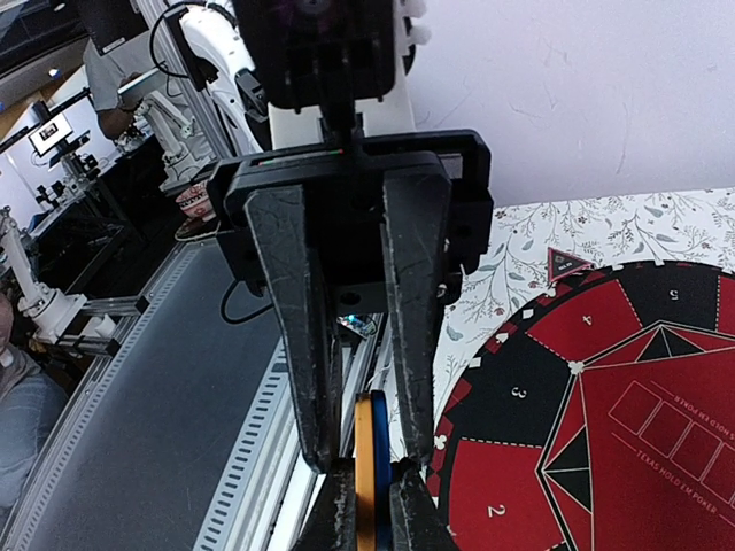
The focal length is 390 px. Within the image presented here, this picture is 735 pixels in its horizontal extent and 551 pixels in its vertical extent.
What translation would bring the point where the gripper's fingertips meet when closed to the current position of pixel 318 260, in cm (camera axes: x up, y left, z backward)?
(5.7, 2.0, -4.6)

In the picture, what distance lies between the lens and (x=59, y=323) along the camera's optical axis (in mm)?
738

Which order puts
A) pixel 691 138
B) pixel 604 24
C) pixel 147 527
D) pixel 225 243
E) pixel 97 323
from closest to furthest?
pixel 225 243, pixel 147 527, pixel 604 24, pixel 691 138, pixel 97 323

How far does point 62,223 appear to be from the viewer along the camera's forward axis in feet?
9.189

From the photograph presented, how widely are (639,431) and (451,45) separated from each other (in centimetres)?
52.2

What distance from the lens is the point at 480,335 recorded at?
1.361 ft

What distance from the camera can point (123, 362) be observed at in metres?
0.597

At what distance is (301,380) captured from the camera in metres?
0.091

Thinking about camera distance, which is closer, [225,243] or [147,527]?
[225,243]

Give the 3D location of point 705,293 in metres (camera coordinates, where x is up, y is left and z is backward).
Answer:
(-0.022, -0.381, -0.330)

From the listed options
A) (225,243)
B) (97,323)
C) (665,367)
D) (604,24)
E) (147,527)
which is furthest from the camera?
(97,323)

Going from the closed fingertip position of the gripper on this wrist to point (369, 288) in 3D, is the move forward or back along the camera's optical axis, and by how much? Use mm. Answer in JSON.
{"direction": "forward", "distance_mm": 59}

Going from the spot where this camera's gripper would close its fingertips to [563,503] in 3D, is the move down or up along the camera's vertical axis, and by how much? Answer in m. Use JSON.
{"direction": "down", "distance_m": 0.135}

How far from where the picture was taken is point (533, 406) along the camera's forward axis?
329mm

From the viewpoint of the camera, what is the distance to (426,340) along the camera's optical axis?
94 mm

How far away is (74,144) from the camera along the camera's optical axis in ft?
8.132

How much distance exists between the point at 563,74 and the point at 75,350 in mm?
1048

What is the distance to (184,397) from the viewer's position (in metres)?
0.484

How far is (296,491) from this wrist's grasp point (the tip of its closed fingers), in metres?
0.306

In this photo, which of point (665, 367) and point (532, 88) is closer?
point (665, 367)

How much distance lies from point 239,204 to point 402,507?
4.11 inches

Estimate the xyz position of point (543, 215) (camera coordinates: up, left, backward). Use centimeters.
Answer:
(8.4, -25.2, -52.5)

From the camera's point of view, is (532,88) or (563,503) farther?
(532,88)

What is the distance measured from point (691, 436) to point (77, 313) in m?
1.128

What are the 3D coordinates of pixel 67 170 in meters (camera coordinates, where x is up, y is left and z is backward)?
(0.834, 2.446, -2.436)

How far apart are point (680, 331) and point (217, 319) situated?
2.068 ft

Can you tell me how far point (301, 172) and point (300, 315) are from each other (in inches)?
1.96
